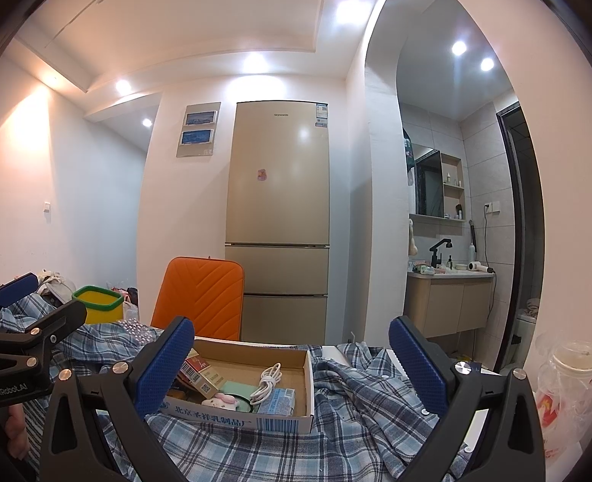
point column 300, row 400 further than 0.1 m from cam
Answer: yes
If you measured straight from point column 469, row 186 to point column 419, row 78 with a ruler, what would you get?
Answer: 1.07 m
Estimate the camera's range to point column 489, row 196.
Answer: 1.47 m
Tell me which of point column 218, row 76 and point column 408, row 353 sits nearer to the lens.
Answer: point column 408, row 353
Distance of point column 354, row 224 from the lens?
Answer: 1.58 m
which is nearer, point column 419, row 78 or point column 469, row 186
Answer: point column 419, row 78
